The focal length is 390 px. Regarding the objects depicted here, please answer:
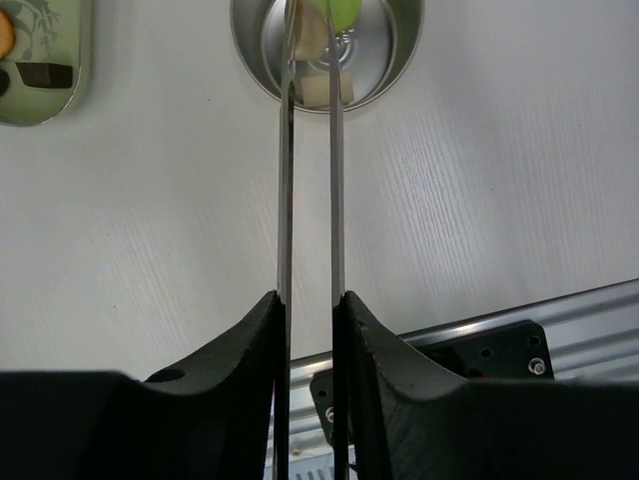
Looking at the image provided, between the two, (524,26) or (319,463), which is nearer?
(524,26)

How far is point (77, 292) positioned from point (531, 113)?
39.8 centimetres

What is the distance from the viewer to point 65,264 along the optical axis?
13.14 inches

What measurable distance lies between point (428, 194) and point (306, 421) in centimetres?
22.2

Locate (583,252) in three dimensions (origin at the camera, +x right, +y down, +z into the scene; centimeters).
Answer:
(20.9, 0.7, 30.6)

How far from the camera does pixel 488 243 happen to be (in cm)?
30.9

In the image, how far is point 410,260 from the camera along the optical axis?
31.5 cm

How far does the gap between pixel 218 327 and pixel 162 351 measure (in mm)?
57

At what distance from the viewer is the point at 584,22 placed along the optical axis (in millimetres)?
276

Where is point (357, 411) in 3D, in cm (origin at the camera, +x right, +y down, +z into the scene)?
(1.0, 4.5, 10.3)

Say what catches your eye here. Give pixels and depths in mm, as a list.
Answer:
- pale chunk (319,92): 275 mm
- tub (401,51): 264 mm

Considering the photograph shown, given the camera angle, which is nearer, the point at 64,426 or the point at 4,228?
the point at 64,426

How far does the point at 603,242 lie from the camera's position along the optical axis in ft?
0.997

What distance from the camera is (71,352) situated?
34.9 centimetres

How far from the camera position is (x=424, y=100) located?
0.292 m

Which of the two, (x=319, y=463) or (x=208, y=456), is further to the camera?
(x=319, y=463)

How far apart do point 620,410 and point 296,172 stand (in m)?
0.288

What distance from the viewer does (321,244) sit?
0.317 m
